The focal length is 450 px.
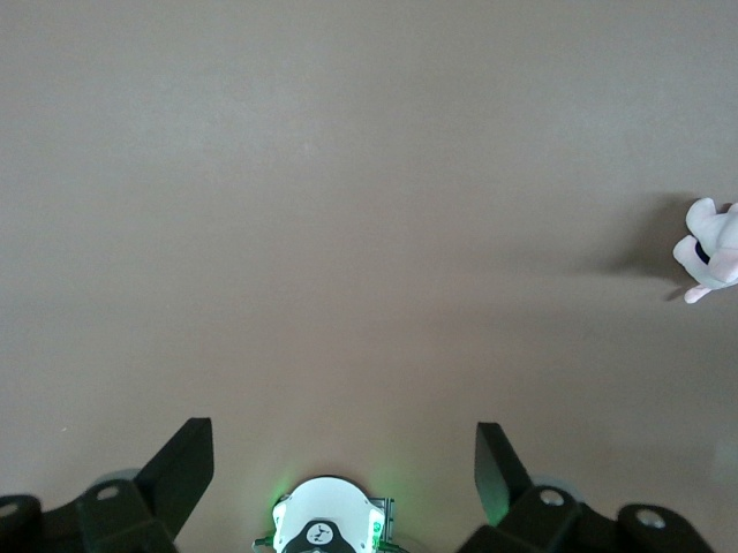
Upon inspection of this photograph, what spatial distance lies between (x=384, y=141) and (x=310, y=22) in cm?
17.1

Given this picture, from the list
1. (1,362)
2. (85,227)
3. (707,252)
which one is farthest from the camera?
(1,362)

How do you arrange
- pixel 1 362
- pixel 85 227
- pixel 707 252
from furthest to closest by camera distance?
pixel 1 362
pixel 85 227
pixel 707 252

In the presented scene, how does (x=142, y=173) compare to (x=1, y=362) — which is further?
(x=1, y=362)

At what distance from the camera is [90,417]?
2.293 ft

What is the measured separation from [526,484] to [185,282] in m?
0.612

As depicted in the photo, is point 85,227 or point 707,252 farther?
point 85,227

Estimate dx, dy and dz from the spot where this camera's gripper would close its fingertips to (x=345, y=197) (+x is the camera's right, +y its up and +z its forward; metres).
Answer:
(-0.026, 0.175, 0.439)

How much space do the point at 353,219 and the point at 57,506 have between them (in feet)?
2.272

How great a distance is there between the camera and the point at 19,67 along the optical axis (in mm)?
582

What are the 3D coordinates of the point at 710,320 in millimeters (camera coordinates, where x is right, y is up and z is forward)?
(476, -56, 623)

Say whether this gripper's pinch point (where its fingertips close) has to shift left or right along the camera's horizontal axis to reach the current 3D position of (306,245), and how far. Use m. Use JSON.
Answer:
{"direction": "left", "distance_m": 0.081}

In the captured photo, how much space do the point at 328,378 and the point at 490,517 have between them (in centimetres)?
54.9

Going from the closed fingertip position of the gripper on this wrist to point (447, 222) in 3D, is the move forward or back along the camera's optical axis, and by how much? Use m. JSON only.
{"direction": "forward", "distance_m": 0.442}

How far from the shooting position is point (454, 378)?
0.658m

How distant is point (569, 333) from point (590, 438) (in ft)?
0.572

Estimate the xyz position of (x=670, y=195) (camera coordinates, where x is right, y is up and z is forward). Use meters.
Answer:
(0.395, 0.114, 0.587)

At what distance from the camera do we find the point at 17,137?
603mm

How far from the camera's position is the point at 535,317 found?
24.86 inches

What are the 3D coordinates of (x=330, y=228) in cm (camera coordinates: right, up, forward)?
(-5.7, 7.2, 61.4)

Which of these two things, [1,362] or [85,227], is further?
[1,362]

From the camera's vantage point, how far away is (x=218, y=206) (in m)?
0.613

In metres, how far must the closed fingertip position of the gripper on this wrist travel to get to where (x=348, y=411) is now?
0.531

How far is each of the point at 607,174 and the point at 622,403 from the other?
0.335 meters

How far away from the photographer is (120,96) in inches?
23.02

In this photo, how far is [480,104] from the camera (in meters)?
0.570

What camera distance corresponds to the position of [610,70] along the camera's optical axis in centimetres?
55.5
